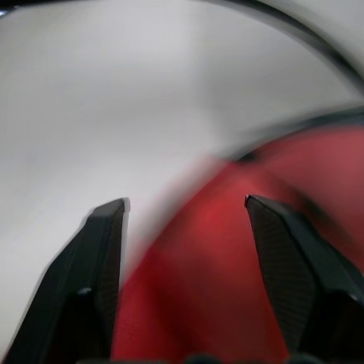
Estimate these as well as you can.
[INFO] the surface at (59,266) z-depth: 7 cm.
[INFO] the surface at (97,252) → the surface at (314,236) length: 5 cm.
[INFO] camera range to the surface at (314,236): 8 cm.
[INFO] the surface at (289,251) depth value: 8 cm.
